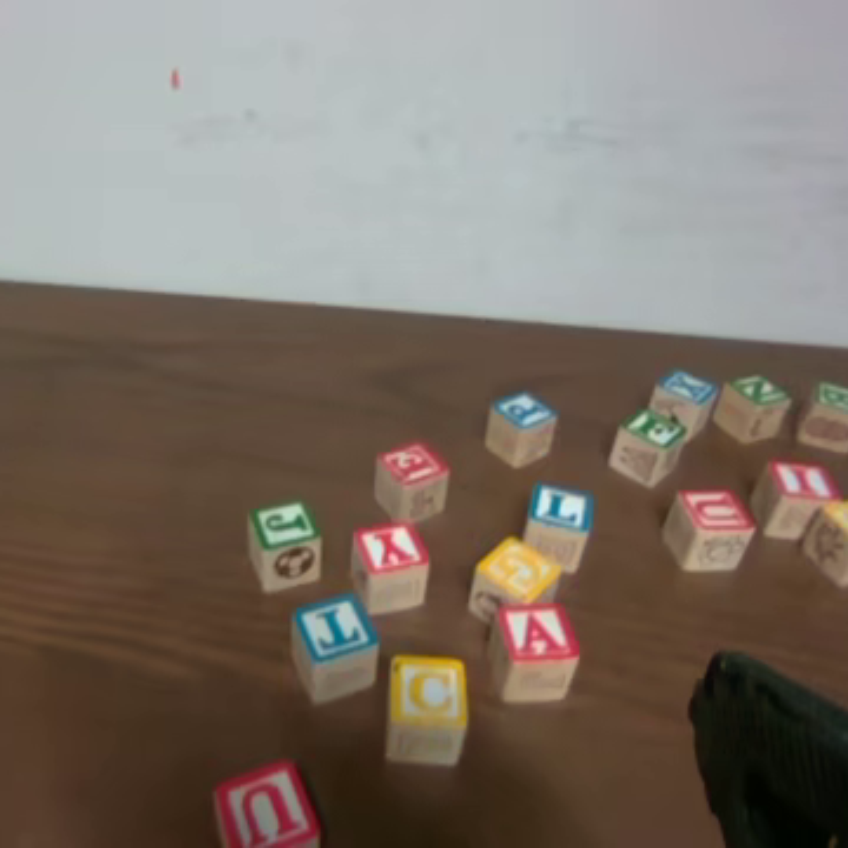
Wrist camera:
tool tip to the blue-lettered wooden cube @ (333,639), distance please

about 237mm

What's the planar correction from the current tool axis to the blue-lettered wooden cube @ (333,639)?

5mm right, 153mm down

